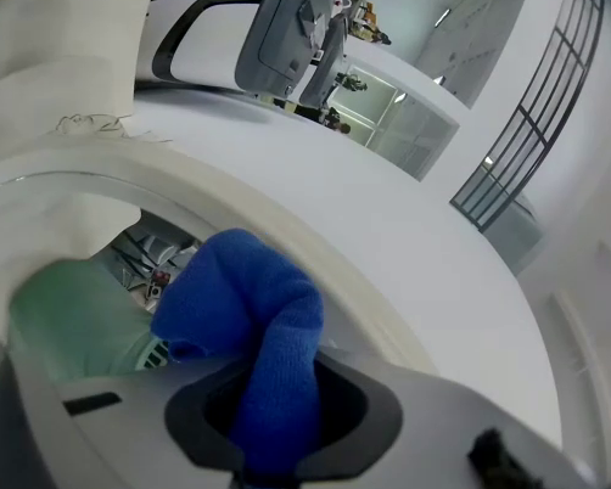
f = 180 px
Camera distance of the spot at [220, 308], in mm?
96 mm.

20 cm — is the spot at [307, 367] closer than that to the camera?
Yes.

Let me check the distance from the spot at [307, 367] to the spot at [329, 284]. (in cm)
6.0 cm.

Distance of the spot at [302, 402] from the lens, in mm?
63 mm.

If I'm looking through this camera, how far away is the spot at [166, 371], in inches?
2.2 in.

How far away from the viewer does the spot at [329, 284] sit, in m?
0.124 m.

